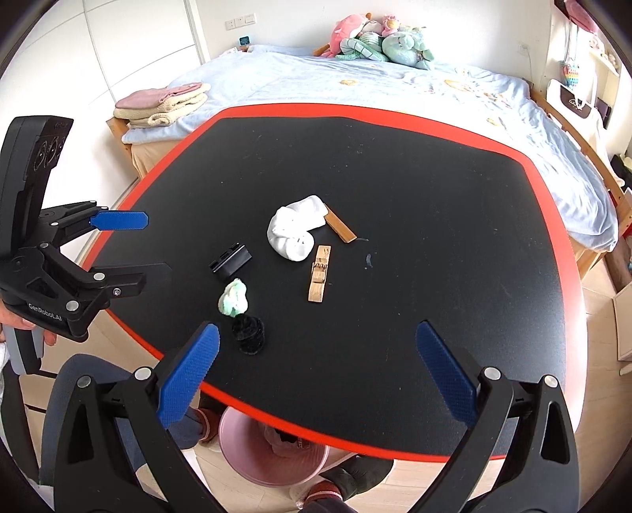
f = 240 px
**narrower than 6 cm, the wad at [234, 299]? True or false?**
true

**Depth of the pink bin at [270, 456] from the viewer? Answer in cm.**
42.7 cm.

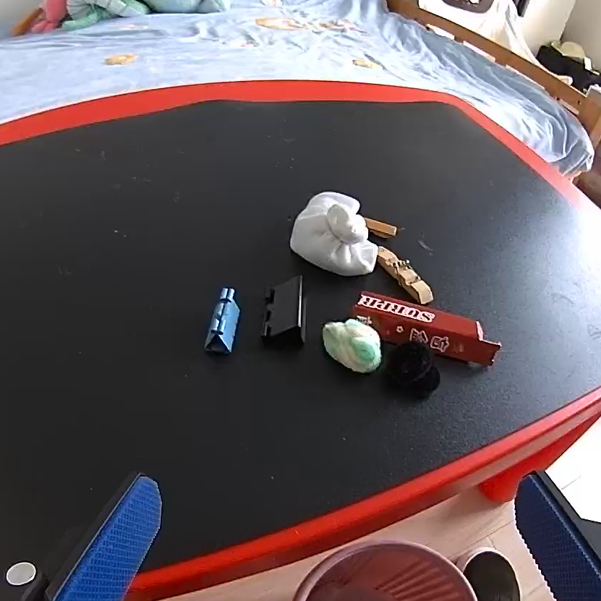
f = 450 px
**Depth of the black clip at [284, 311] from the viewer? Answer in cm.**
25.5 cm.

